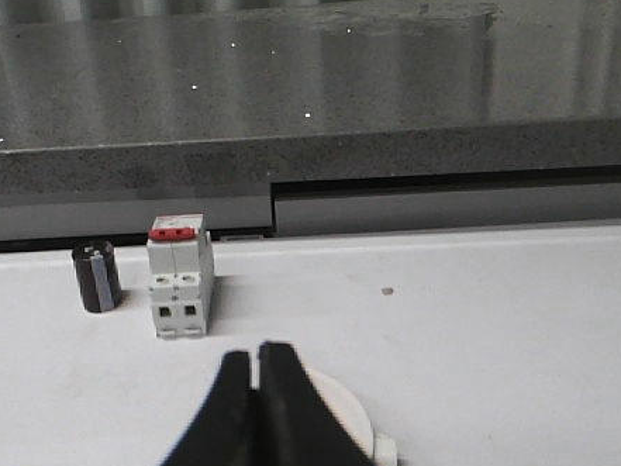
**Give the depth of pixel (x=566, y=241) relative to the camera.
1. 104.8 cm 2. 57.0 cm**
2. 57.0 cm

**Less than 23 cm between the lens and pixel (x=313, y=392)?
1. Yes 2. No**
1. Yes

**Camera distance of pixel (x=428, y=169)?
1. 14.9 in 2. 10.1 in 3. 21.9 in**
3. 21.9 in

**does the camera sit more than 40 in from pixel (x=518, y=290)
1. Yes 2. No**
2. No

